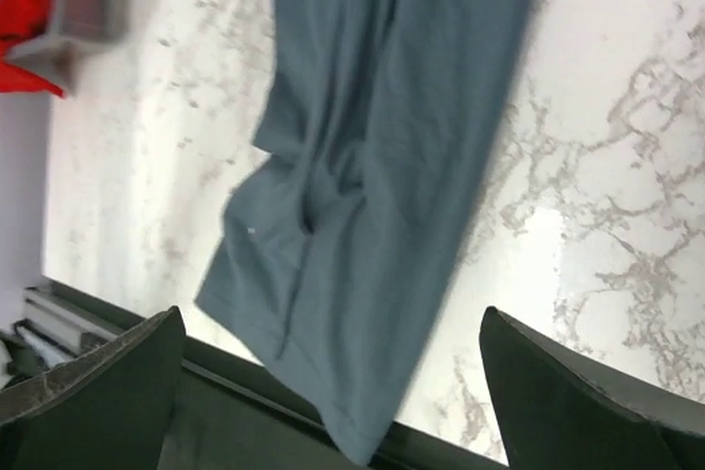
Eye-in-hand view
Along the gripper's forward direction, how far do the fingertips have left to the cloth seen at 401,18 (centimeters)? Looks like 23.7 centimeters.
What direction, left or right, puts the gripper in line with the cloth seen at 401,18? right
